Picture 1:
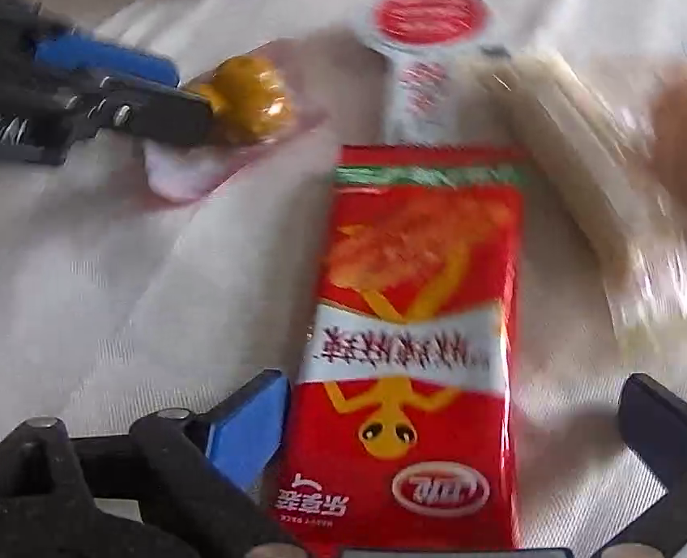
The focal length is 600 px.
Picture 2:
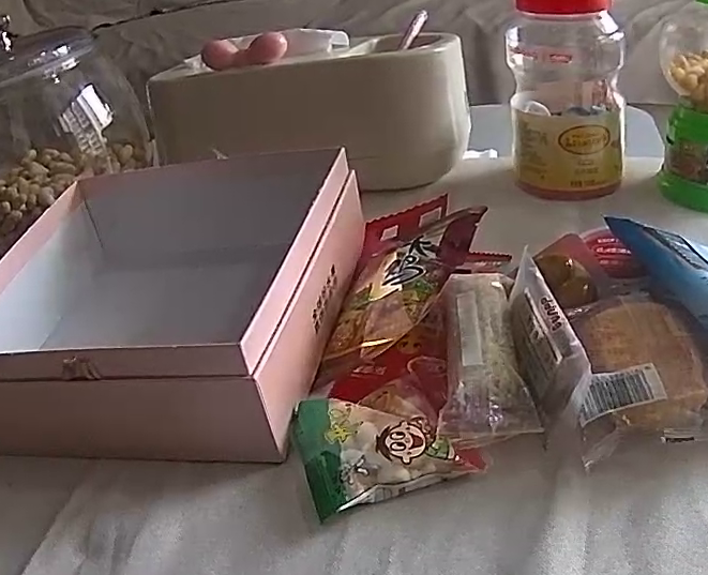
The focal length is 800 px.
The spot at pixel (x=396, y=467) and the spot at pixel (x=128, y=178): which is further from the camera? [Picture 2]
The spot at pixel (x=128, y=178).
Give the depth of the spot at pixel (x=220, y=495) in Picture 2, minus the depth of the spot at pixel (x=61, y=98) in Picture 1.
216 millimeters.
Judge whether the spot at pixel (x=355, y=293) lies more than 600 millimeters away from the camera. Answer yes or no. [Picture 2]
No.
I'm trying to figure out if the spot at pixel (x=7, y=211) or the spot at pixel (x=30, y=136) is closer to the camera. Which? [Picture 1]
The spot at pixel (x=30, y=136).
